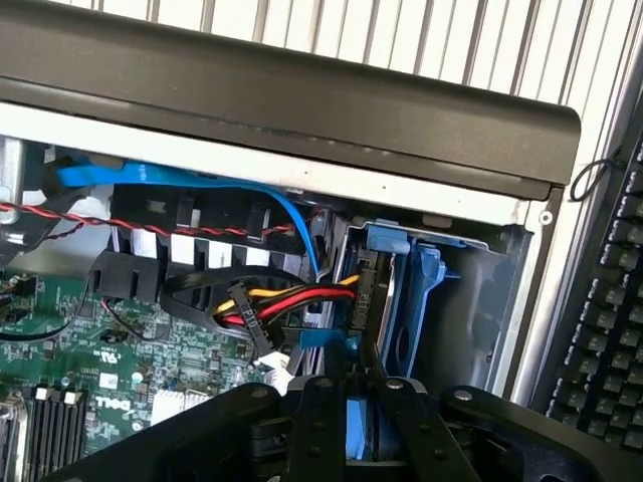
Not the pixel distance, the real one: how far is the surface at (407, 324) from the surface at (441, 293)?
About 31 millimetres.

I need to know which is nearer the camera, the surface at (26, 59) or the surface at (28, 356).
The surface at (26, 59).

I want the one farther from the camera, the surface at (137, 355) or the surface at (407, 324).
The surface at (137, 355).

